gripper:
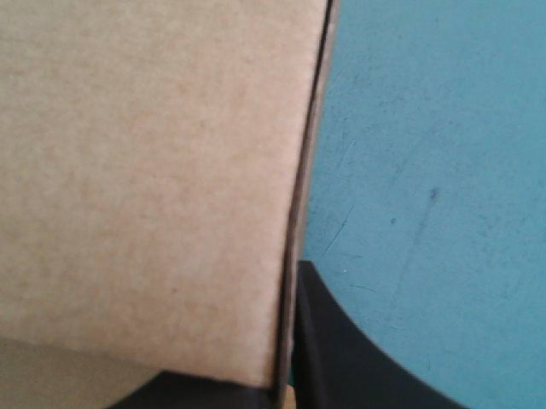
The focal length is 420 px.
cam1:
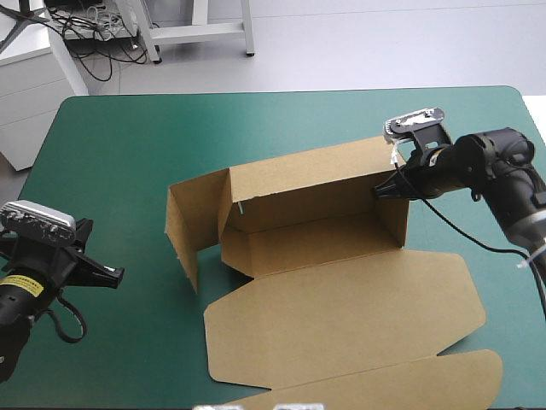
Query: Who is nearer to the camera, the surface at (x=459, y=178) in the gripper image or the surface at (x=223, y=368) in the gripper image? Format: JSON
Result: {"answer": "surface at (x=223, y=368) in the gripper image"}
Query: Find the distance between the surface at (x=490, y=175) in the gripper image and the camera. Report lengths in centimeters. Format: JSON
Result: {"answer_cm": 32.6}
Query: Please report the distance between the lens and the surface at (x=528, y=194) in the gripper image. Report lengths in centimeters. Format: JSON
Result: {"answer_cm": 32.3}
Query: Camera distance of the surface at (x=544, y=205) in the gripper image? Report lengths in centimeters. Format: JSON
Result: {"answer_cm": 32.1}
